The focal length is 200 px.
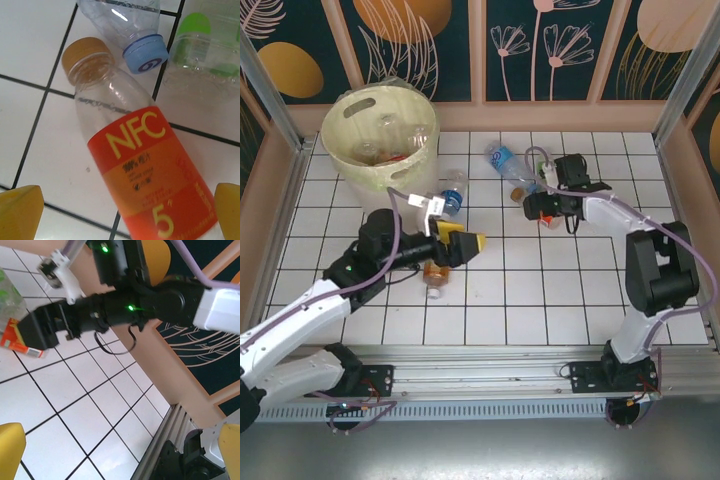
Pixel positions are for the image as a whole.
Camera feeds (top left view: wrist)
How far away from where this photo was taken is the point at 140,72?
0.157 m

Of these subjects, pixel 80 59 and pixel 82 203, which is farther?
pixel 82 203

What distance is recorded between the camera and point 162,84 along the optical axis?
0.174 metres

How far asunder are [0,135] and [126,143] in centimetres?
14.2

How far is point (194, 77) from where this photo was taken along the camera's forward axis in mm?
134

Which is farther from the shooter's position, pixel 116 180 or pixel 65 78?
pixel 65 78

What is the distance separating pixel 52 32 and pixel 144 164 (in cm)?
16.5

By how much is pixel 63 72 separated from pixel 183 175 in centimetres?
14.3

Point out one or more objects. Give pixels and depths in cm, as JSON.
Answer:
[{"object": "desk", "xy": [3, 120], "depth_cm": 19.3}]

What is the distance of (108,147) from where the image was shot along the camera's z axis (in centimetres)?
11.6

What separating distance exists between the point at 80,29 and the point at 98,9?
0.034 meters

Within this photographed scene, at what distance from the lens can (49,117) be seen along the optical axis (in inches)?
7.32

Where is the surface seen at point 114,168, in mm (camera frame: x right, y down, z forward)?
(-3, 28, 114)

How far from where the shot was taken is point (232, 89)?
135 mm

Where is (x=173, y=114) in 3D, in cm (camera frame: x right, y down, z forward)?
(4.6, -0.5, 16.9)

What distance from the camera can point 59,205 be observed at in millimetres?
174

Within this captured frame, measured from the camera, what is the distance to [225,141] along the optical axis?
0.526 ft

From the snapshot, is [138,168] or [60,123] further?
[60,123]
